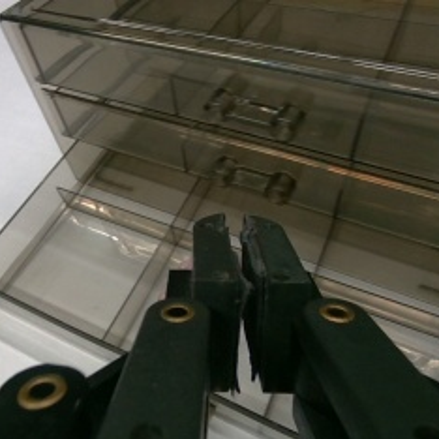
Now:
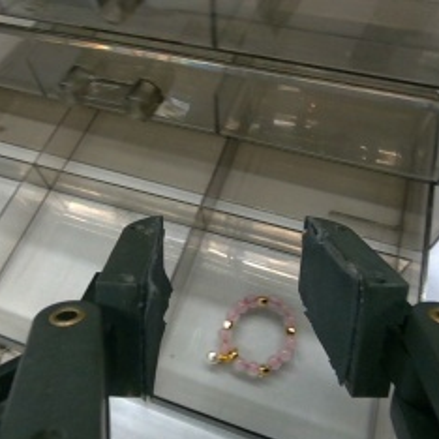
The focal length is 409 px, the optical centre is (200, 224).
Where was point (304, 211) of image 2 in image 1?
[395, 282]
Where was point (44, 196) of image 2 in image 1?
[170, 252]
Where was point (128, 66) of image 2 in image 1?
[267, 160]
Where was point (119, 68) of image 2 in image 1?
[260, 163]
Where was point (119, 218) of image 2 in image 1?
hidden
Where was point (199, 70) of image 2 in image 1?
[330, 172]
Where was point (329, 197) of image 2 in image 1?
[418, 272]
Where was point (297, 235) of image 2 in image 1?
[390, 303]
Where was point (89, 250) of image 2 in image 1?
hidden
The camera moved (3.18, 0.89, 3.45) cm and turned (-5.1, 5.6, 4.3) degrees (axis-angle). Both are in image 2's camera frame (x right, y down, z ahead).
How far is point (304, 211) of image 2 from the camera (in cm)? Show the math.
In image 1: (395, 282)
Lens distortion: small
With the camera's turn undone = (395, 282) rotated by (5.1, -5.6, -4.3) degrees = (349, 231)
Shift in x = 349 - 304 = 45 px
Pixels from centre = 349 - 200 = 149 px
Depth = (focal length * move right - pixels from centre * move ahead) / shift = (409 * 3.18 - 149 * 3.45) / 45 = (1300.62 - 514.05) / 45 = 786.57 / 45 = 17.5 cm
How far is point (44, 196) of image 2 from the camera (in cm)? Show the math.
In image 1: (170, 252)
Lens distortion: small
With the camera's turn undone = (170, 252) rotated by (5.1, -5.6, -4.3) degrees = (130, 219)
Shift in x = 130 - 44 = 86 px
Pixels from centre = 130 - 200 = -70 px
Depth = (focal length * move right - pixels from centre * move ahead) / shift = (409 * 3.18 - (-70) * 3.45) / 86 = (1300.62 - (-241.5)) / 86 = 1542.12 / 86 = 17.9 cm
